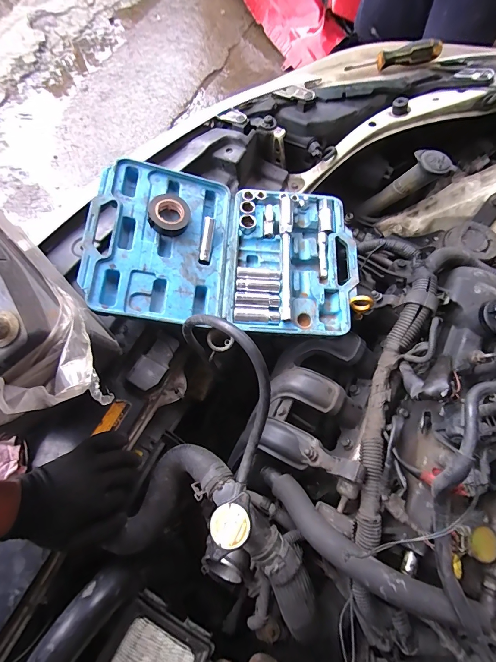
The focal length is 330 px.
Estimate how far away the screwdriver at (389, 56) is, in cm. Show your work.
Edges: (345, 67), (442, 49)
Actual span parallel to the image plane: about 16.5 cm
Apparent span = sqrt((442 - 345)^2 + (67 - 49)^2) = 99 px
Distance from the camera = focal length * actual span / apparent span = 330 * 16.5 / 99 = 55.0 cm
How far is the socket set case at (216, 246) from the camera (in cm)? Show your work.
Edges: (83, 232), (358, 271)
Actual span parallel to the image plane: about 41.0 cm
Apparent span = sqrt((358 - 83)^2 + (271 - 232)^2) = 278 px
Distance from the camera = focal length * actual span / apparent span = 330 * 41.0 / 278 = 48.7 cm
